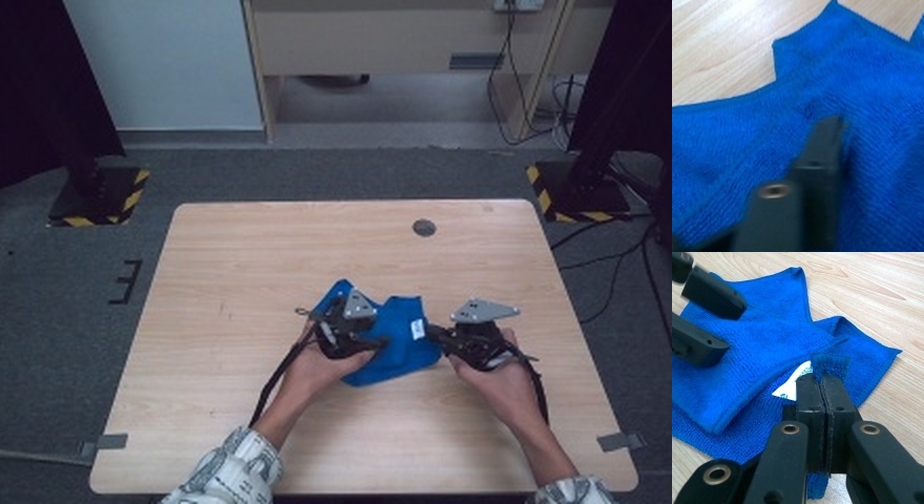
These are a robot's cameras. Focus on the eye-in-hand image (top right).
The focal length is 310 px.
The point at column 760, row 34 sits 0.202 m from the camera.
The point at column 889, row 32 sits 0.182 m from the camera.
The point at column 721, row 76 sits 0.188 m from the camera.
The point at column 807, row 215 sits 0.075 m from the camera.
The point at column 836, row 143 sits 0.086 m from the camera.
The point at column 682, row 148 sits 0.164 m from the camera.
